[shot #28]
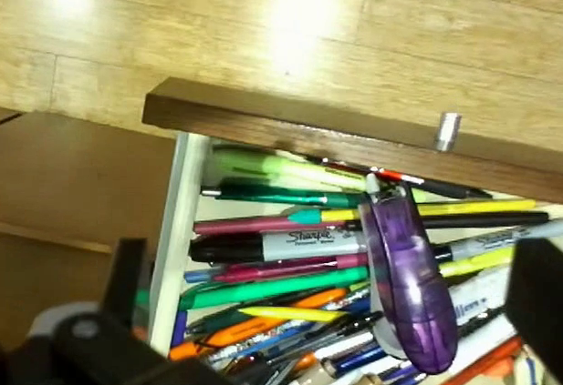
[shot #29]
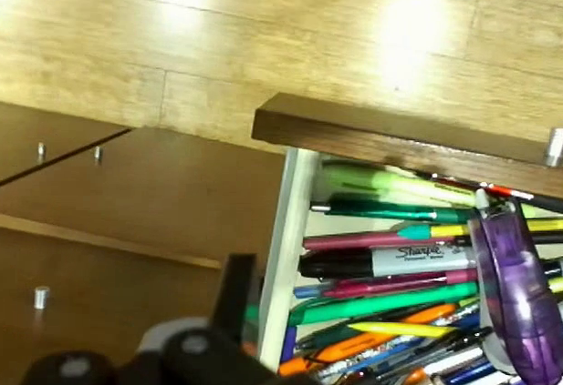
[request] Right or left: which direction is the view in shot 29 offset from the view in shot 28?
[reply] Left.
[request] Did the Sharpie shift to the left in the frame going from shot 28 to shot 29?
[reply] No.
